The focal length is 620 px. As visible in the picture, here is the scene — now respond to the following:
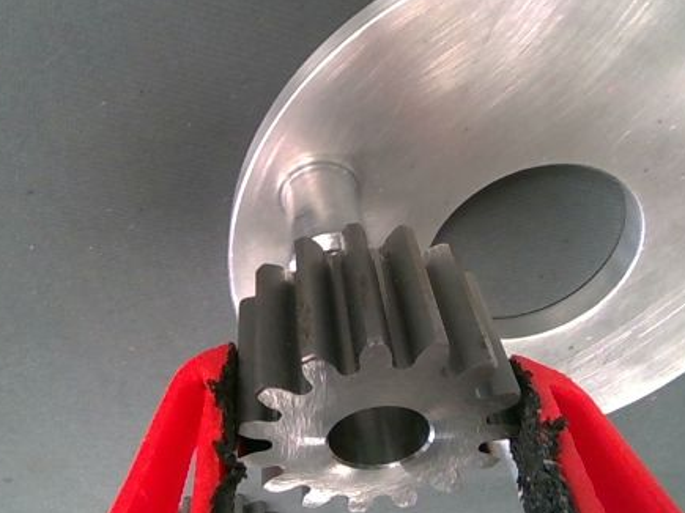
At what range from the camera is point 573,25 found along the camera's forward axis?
111 millimetres

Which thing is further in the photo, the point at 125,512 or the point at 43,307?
the point at 43,307

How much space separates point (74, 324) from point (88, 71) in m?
0.064

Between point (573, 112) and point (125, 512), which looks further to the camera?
point (573, 112)

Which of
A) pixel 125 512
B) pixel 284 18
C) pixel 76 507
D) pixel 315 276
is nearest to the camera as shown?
pixel 125 512

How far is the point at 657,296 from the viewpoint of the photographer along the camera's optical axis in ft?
0.519

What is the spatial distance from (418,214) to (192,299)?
0.056 m

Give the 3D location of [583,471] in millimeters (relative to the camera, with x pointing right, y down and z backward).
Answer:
(28, 25, -75)

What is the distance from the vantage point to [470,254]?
5.82 inches

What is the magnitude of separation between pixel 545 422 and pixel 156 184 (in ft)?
0.280

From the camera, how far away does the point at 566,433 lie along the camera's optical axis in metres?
0.079

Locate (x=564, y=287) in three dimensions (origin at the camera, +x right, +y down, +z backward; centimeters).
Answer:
(5.7, 0.8, -16.0)

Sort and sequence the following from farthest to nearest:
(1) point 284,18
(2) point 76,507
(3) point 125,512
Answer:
(2) point 76,507 → (1) point 284,18 → (3) point 125,512

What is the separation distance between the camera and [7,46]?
10.3 cm

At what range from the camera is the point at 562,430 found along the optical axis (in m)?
0.079

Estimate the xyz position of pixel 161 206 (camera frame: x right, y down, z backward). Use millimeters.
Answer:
(-38, -10, -127)

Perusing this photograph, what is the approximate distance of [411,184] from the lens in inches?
5.02

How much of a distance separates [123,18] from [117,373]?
9.1 cm

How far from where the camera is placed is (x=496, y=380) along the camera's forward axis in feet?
0.278

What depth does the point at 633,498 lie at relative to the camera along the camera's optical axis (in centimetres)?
7.0

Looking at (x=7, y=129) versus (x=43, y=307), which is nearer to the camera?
(x=7, y=129)

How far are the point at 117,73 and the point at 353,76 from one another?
4.3 cm

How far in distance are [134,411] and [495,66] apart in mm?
126
